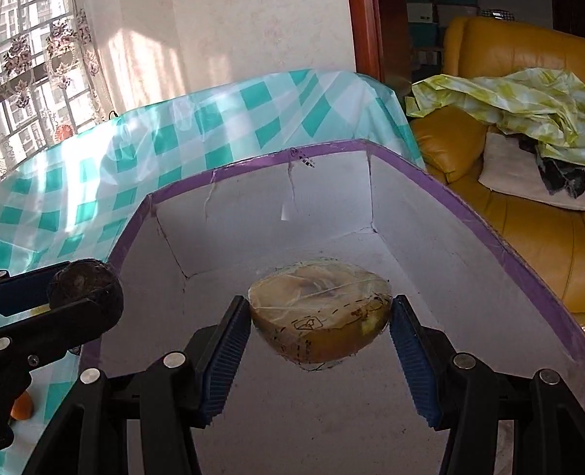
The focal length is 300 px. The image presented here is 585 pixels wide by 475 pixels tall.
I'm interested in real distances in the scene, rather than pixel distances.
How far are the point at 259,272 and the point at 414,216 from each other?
0.584 ft

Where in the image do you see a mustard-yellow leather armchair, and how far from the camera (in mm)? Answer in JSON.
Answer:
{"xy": [563, 216], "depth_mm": 574}

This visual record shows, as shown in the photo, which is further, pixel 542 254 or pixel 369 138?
pixel 542 254

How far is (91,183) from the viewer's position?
1.948ft

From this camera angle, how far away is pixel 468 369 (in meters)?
0.066

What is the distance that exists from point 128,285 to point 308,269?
0.165 meters

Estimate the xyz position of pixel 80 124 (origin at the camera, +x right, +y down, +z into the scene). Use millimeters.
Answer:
(-1187, -599, 1270)

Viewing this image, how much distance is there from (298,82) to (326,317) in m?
0.579

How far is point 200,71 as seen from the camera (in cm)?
103.0

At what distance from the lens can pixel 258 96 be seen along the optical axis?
0.589m

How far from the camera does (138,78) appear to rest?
931 millimetres

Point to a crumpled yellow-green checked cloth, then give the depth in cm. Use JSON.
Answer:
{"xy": [529, 104], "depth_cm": 65.8}

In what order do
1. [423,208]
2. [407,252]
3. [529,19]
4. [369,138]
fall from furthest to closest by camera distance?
[529,19] > [369,138] > [407,252] > [423,208]

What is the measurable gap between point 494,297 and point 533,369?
0.186ft

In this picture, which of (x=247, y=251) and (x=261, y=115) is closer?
(x=247, y=251)

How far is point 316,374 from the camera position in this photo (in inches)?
9.04

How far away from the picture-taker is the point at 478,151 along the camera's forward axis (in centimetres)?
82.2

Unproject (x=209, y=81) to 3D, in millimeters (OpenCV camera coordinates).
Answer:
(-337, -604, 1037)

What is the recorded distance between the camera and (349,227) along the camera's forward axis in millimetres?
355
